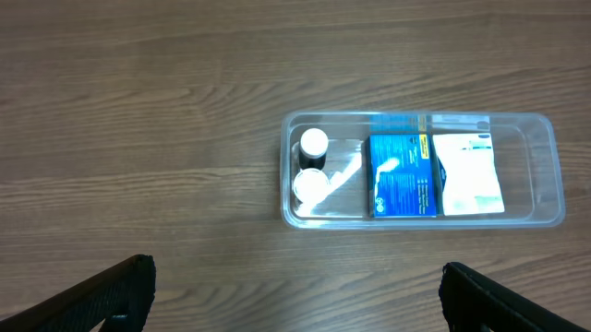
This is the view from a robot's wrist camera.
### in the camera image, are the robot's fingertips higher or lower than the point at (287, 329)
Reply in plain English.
The robot's fingertips are higher in the camera image.

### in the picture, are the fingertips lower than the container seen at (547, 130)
Yes.

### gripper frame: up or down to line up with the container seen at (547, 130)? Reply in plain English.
It's down.

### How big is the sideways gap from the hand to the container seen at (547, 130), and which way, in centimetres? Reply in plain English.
Maybe 29.4 cm right.

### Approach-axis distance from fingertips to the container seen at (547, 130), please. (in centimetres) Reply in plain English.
The container seen at (547, 130) is 26.2 cm ahead.

